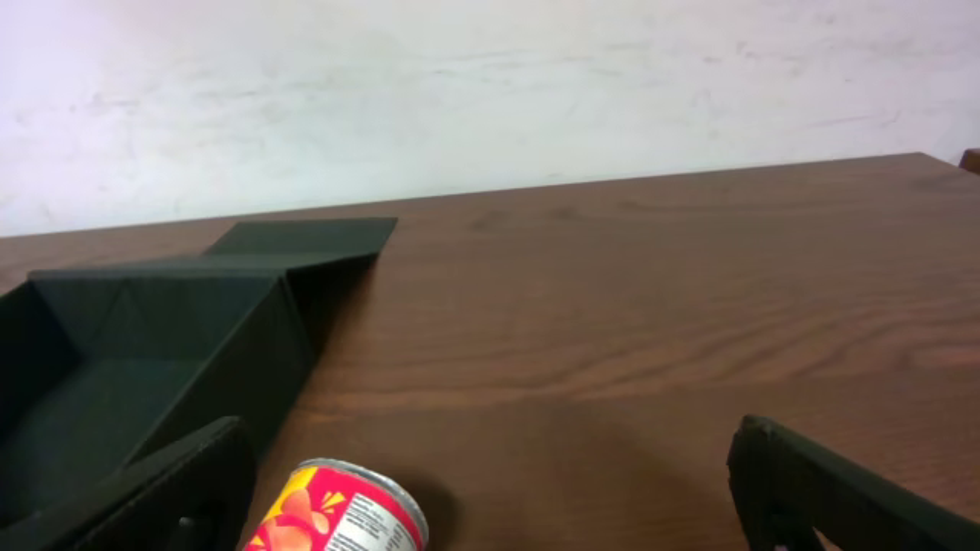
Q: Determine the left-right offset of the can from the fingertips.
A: 5.5 cm left
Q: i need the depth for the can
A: 19.0 cm
